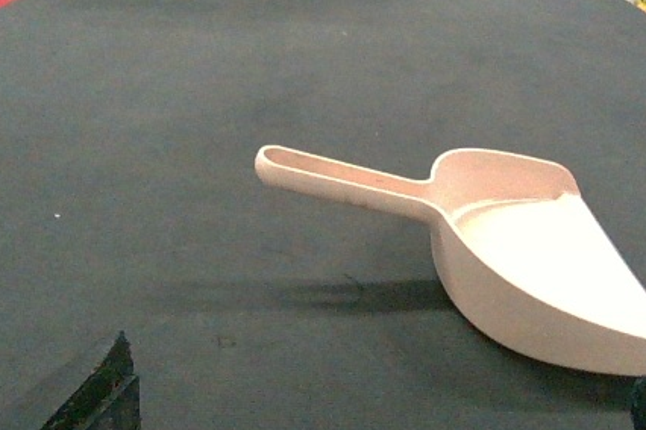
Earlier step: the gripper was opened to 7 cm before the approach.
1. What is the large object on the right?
It is a pale pink scoop with a handle.
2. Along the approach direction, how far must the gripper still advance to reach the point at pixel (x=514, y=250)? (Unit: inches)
12.6 inches
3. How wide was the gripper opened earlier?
7 cm
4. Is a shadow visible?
Yes, a shadow is visible.
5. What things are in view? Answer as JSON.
["pale pink scoop", "dark grey surface", "black gripper fingertips"]
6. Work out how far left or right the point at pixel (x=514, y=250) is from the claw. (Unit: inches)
right: 4.9 inches
